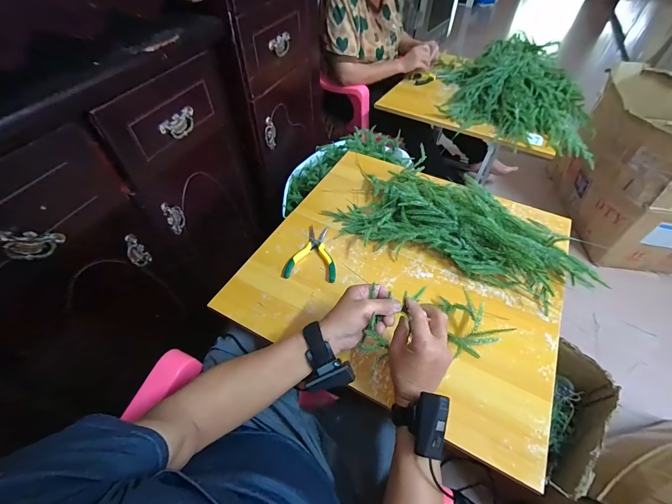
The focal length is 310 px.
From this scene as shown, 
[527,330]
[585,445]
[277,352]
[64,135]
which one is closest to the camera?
[277,352]

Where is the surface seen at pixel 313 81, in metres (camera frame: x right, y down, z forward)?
(-0.069, -0.540, 0.988)

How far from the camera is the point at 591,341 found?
3.570ft

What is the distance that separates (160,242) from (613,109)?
59.81 inches

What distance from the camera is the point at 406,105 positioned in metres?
1.08

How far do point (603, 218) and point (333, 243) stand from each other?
113.6 centimetres

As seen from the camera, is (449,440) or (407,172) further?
(407,172)

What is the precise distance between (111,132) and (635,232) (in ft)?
5.07

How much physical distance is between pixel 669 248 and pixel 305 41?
1411 mm

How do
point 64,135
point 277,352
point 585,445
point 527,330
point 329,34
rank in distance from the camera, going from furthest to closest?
1. point 329,34
2. point 585,445
3. point 527,330
4. point 64,135
5. point 277,352

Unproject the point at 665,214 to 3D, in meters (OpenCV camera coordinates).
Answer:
(1.087, -0.123, 1.030)

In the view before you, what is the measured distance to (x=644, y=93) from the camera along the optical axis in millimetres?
1305

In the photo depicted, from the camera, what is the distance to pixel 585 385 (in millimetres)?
735

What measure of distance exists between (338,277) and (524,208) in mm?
490

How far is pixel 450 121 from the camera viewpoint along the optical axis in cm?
100.9

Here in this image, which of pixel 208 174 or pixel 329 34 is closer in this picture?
pixel 208 174

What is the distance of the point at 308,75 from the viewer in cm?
95.0

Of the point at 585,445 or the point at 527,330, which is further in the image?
the point at 585,445

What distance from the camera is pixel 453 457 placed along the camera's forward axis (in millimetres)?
818

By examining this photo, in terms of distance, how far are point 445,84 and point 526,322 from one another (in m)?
0.96

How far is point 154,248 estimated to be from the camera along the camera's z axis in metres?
0.69

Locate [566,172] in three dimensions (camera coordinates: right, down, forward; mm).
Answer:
(1057, -367, 1434)

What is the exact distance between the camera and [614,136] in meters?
1.10
